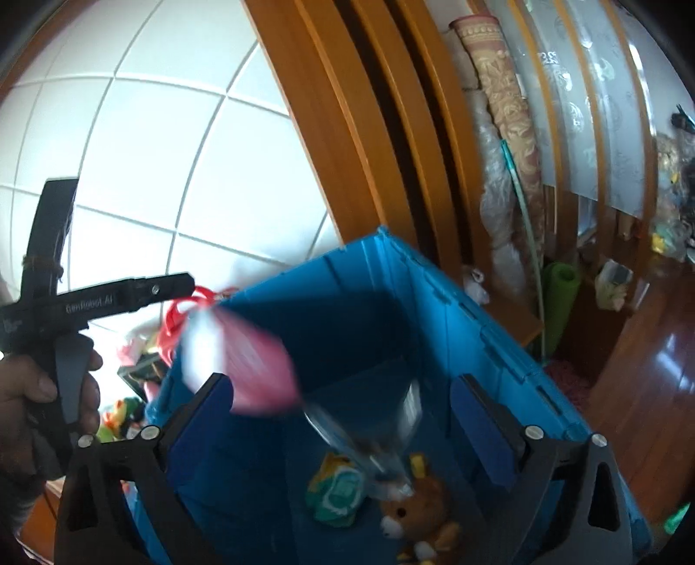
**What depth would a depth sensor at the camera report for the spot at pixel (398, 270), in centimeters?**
41.6 centimetres

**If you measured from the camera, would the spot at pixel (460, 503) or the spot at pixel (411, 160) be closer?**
The spot at pixel (460, 503)

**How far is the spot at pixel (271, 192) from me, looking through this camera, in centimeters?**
71.1 centimetres

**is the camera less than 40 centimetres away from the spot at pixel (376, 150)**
No

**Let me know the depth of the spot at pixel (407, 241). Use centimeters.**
73.7 centimetres

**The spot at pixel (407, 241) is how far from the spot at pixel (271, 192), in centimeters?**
41.4 centimetres

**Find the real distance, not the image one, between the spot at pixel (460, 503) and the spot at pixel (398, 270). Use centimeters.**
39.9 centimetres

